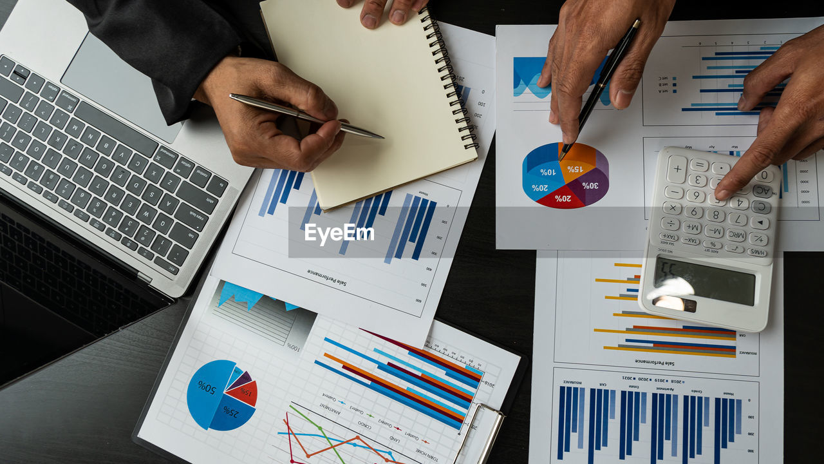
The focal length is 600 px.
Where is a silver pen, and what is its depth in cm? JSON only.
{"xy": [300, 115], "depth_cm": 49.1}
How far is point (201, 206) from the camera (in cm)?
53.9
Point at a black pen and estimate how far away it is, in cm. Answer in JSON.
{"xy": [602, 81], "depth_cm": 48.4}
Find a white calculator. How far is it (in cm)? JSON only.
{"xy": [709, 243], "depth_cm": 50.8}
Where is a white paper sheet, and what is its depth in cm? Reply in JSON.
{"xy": [377, 264], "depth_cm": 53.4}
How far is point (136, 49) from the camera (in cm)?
50.5
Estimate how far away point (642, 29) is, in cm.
46.8
